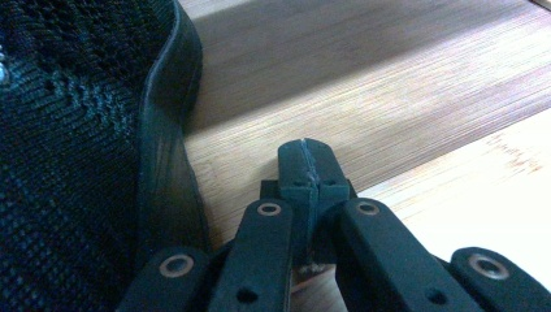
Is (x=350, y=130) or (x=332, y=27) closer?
(x=350, y=130)

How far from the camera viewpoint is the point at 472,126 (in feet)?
0.39

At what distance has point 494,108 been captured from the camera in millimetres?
121

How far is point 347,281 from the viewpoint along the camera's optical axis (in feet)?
0.22

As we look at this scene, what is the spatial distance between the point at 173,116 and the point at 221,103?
2.6cm

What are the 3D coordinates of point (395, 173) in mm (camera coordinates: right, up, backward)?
(47, -7, -110)

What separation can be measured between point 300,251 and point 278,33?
5.10 inches

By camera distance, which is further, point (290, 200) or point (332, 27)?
point (332, 27)

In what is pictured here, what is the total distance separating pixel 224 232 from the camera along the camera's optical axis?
3.57 inches

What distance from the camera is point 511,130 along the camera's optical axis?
114 millimetres

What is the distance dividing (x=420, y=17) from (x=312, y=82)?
3.12 inches

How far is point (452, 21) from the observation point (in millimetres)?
154

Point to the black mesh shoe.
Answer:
[78,156]

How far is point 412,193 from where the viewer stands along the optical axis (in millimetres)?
105

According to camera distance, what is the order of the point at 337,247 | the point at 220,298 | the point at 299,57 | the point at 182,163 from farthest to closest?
the point at 299,57 > the point at 182,163 > the point at 337,247 > the point at 220,298

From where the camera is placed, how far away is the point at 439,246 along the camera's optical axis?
0.09 m

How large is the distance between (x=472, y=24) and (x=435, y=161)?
0.312 ft

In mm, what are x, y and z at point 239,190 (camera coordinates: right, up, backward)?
(-14, -14, -113)
